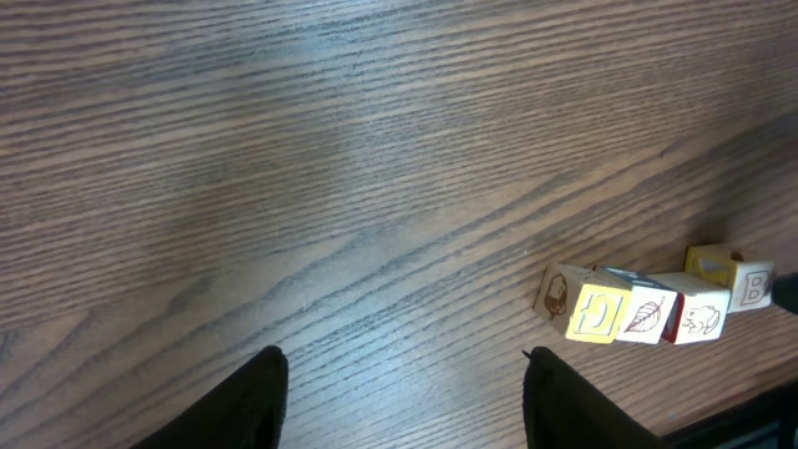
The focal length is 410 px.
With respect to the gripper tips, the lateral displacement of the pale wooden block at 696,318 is 15.9 centimeters right.
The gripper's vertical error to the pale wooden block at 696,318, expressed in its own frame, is 6.7 centimeters down.
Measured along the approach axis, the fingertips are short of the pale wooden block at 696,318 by 10.1 centimeters.
